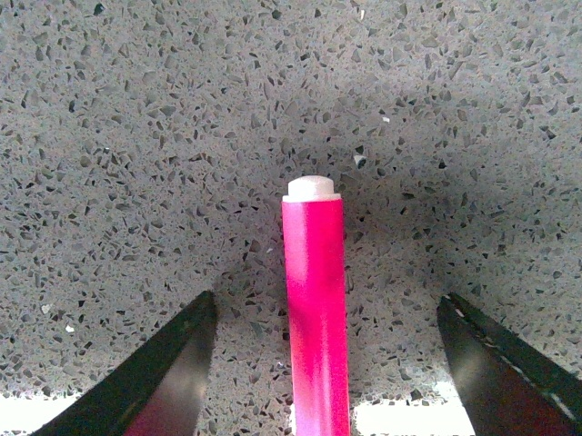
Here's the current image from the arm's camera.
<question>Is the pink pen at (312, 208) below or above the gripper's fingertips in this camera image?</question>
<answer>above</answer>
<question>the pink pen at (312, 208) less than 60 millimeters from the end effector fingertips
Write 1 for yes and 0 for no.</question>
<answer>1</answer>
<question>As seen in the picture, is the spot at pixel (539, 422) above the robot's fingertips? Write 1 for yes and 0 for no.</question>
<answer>0</answer>
